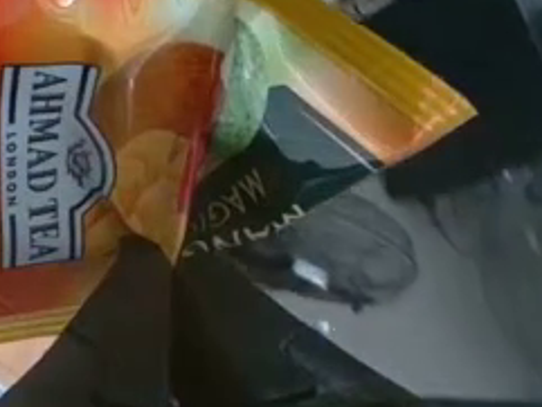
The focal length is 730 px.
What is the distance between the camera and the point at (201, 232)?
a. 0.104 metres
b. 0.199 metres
a. 0.104 metres
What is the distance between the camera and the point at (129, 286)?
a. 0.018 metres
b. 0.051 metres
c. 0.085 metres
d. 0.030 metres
c. 0.085 metres
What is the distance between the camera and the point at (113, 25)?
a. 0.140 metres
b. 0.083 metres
b. 0.083 metres
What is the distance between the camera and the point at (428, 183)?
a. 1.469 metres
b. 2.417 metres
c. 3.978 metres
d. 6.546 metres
b. 2.417 metres
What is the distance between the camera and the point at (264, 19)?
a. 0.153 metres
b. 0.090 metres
b. 0.090 metres
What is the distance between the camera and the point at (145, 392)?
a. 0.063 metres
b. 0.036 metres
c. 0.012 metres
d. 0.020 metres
a. 0.063 metres
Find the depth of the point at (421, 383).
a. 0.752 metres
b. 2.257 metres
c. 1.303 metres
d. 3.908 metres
b. 2.257 metres
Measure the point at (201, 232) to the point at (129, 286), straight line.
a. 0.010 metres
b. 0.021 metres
b. 0.021 metres
